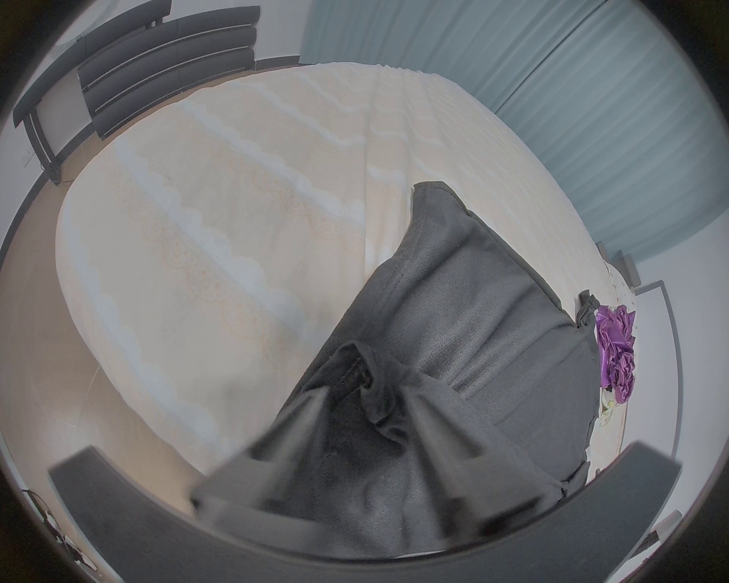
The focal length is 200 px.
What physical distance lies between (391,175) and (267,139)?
116mm

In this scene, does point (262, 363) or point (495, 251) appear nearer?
point (262, 363)

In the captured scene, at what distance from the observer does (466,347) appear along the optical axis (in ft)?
0.42

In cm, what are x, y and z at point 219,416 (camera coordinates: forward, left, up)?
(7.4, 7.2, -6.2)

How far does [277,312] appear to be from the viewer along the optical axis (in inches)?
3.96

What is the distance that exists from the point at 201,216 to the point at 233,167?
0.05 m

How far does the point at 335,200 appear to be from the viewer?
136 mm

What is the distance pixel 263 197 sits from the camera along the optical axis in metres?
0.12

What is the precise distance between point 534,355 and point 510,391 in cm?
6.0

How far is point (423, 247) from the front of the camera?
0.14 meters

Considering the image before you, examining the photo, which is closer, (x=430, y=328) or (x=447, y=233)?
(x=430, y=328)

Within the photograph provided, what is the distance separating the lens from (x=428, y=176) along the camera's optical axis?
19.1cm

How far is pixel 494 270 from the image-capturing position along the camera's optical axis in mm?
168

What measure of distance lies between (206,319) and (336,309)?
0.07m

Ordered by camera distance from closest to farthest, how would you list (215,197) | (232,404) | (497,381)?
1. (232,404)
2. (215,197)
3. (497,381)

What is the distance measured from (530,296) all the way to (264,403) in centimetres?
26.4

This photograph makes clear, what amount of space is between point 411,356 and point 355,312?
0.142 ft

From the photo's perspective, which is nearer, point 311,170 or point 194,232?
point 194,232

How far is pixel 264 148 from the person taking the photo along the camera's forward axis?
131 millimetres

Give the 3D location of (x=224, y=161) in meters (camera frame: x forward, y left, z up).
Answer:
(0.114, 0.106, 0.100)

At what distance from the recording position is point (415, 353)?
11.5 cm

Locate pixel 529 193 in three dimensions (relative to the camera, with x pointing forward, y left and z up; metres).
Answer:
(0.333, -0.372, 0.221)

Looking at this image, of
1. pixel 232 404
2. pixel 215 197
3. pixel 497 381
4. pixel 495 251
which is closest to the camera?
pixel 232 404
